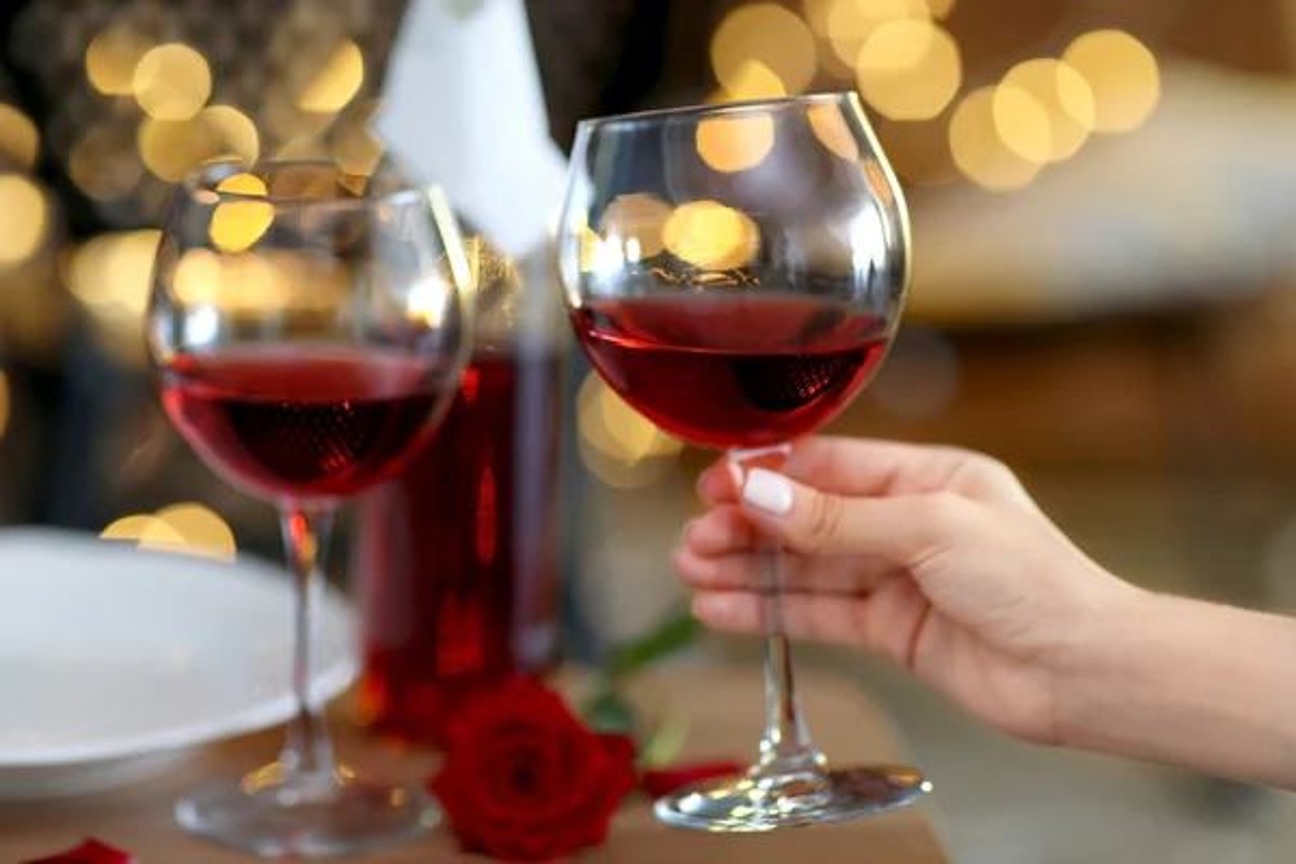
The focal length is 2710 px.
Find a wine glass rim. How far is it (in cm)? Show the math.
Location: (718, 109)
Edges: (579, 124), (856, 96)
Size in pixels = sqrt((856 - 579)^2 + (124 - 96)^2) = 278 px
Physical size ≈ 7.7 cm
Depth = focal length * physical size / size in pixels = 2710 * 7.7 / 278 = 75.1 cm
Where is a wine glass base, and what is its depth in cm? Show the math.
Location: (791, 800)
Edges: (655, 813), (929, 785)
Size in pixels = sqrt((929 - 655)^2 + (813 - 785)^2) = 275 px
Physical size ≈ 7.8 cm
Depth = focal length * physical size / size in pixels = 2710 * 7.8 / 275 = 76.9 cm
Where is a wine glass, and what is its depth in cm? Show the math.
Location: (746, 346)
Edges: (720, 106), (798, 819)
Size in pixels = sqrt((798 - 720)^2 + (819 - 106)^2) = 717 px
Physical size ≈ 20.0 cm
Depth = focal length * physical size / size in pixels = 2710 * 20.0 / 717 = 75.6 cm
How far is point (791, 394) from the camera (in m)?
0.758
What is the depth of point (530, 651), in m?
0.906
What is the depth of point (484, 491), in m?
0.889
